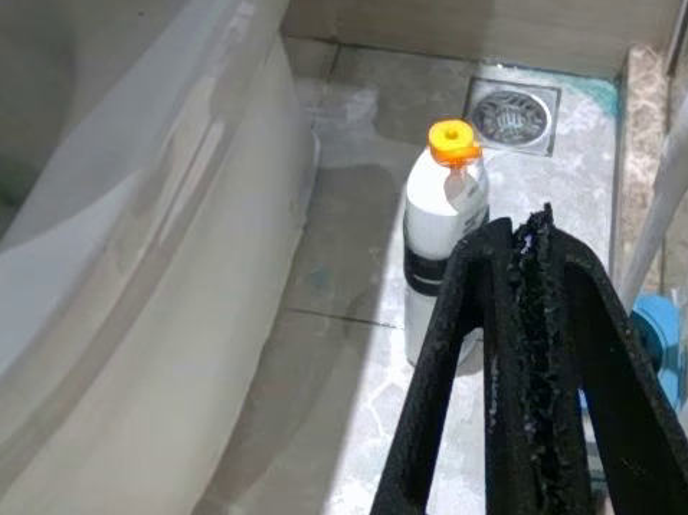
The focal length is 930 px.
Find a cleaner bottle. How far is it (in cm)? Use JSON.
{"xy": [448, 183], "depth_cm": 63.3}
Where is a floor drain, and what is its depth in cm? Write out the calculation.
Position in the image: (505, 107)
Endpoints: (466, 108), (551, 122)
Apparent size = sqrt((551 - 466)^2 + (122 - 108)^2) = 86 px
True size ≈ 9.2 cm
Depth = focal length * true size / apparent size = 930 * 9.2 / 86 = 99.5 cm
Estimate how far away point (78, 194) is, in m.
0.42
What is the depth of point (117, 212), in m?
0.42
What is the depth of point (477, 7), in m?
0.97
